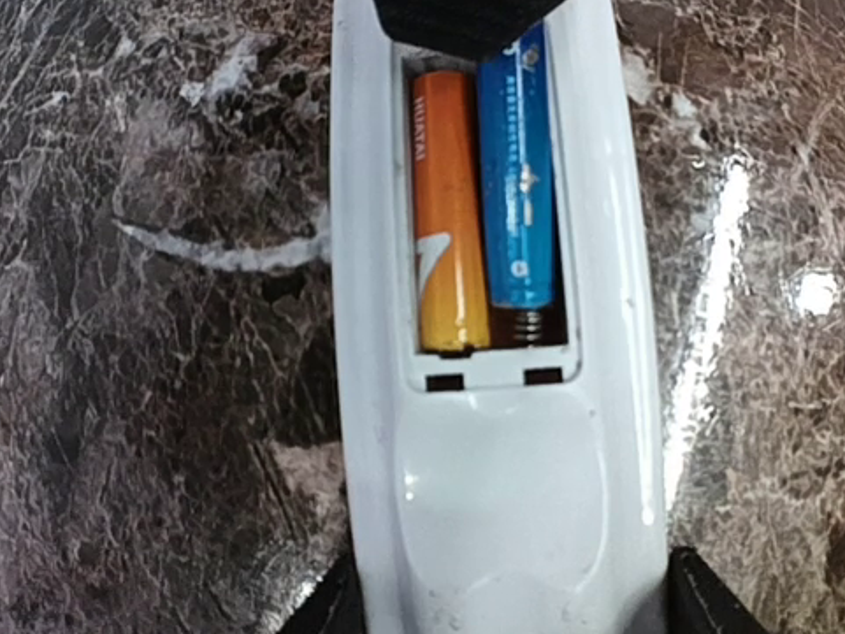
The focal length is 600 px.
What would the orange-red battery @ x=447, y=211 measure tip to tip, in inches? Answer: Judging from the image, the orange-red battery @ x=447, y=211 is about 1.7 in long.
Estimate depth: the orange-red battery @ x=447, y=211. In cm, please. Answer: From where the picture was taken, the orange-red battery @ x=447, y=211 is about 8.7 cm away.
